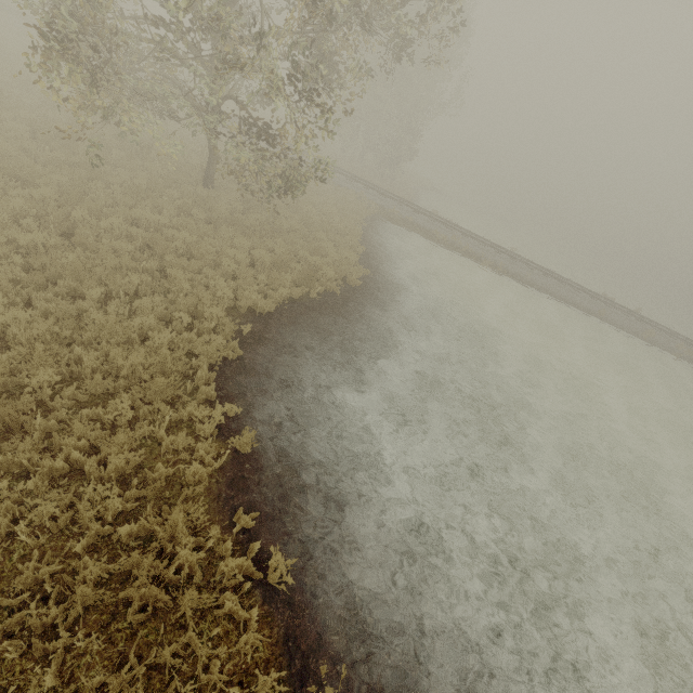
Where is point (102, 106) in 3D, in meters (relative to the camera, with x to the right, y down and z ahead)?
(-6.95, -6.82, 9.86)

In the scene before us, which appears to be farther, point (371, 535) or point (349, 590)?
point (371, 535)

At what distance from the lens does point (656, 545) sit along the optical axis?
941 cm

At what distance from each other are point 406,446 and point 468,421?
9.07 ft

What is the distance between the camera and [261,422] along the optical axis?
7148 millimetres

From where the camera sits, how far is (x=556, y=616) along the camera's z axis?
6.61 m

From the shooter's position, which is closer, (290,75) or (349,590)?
(349,590)

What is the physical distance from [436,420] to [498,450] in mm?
1968

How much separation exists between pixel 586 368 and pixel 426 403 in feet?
42.7

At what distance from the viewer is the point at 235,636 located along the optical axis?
442cm

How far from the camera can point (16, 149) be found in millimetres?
11133

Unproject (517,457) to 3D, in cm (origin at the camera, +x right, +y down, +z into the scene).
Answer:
(484, 315, 984)

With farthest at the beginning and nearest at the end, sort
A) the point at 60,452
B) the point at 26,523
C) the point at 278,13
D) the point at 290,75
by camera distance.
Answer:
the point at 278,13 → the point at 290,75 → the point at 60,452 → the point at 26,523

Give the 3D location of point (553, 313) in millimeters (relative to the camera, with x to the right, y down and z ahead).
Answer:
(14540, -2316, 24297)

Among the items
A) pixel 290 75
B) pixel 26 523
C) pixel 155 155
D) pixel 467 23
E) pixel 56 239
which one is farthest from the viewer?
pixel 467 23

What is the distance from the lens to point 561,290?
1029 inches

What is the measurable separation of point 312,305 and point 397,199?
731 inches

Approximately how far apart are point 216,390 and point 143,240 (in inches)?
228

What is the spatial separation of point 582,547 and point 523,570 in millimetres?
2301

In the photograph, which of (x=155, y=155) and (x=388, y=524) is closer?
(x=388, y=524)

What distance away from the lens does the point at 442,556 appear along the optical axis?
6570mm

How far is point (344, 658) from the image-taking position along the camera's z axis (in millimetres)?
4719

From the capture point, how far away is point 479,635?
18.8 feet
